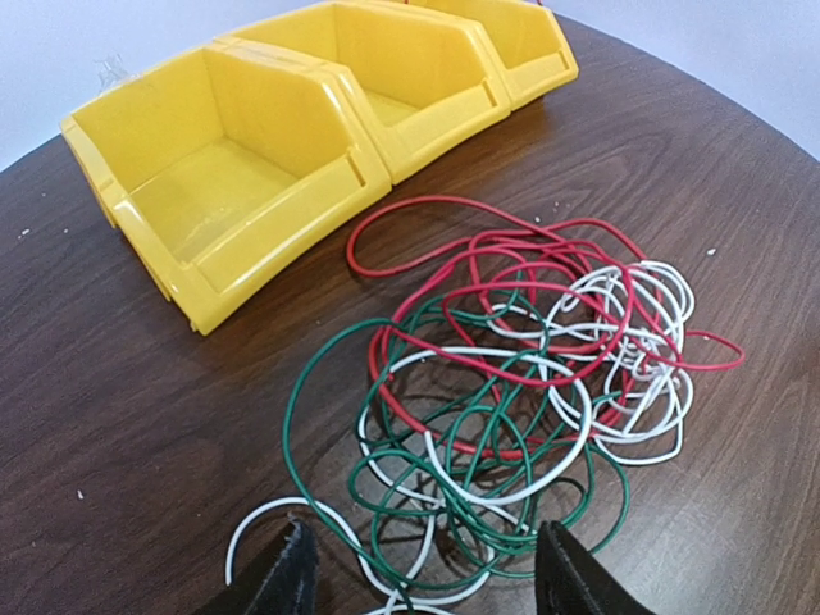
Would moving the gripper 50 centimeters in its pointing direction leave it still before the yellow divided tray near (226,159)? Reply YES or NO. NO
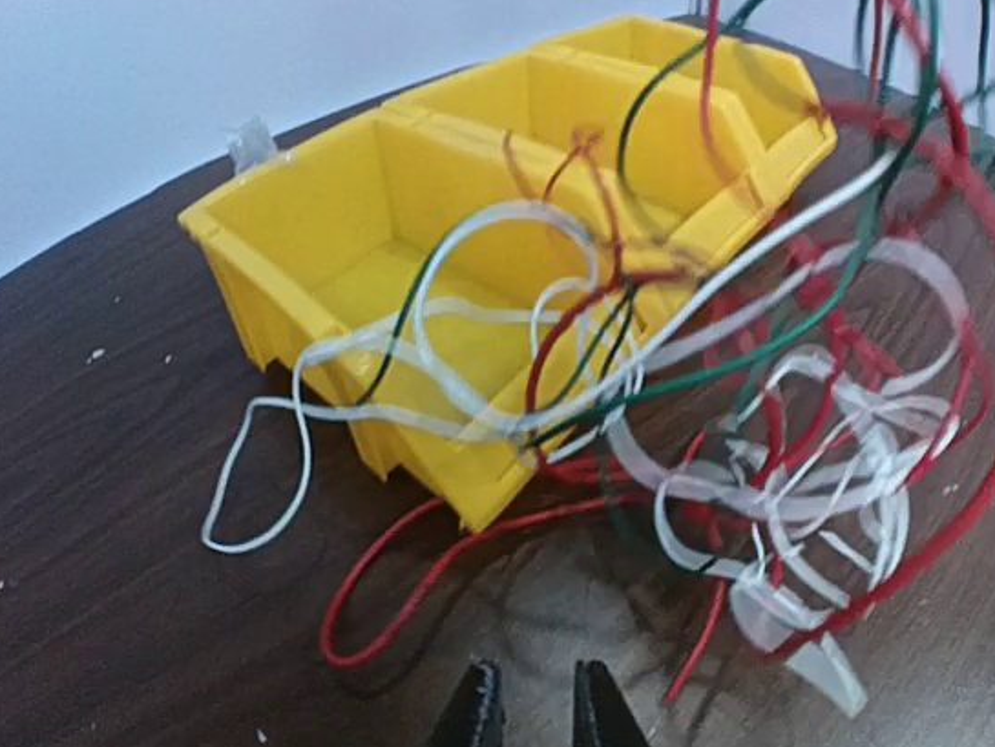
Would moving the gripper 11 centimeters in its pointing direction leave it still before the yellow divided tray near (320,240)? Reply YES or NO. YES
